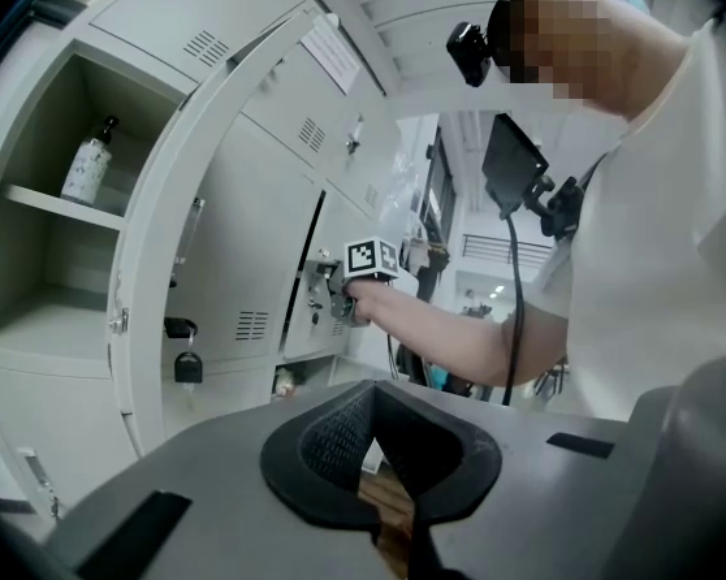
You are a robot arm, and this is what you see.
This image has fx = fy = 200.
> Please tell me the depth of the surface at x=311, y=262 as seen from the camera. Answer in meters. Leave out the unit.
0.467
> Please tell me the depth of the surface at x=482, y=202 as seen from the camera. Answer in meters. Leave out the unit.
5.292
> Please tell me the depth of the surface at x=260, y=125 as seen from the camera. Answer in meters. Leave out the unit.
0.288
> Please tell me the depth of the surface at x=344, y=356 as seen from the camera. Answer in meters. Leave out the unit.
0.678
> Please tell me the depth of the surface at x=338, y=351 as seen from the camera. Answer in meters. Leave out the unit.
0.666
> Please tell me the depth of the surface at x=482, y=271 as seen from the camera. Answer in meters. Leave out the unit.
5.300
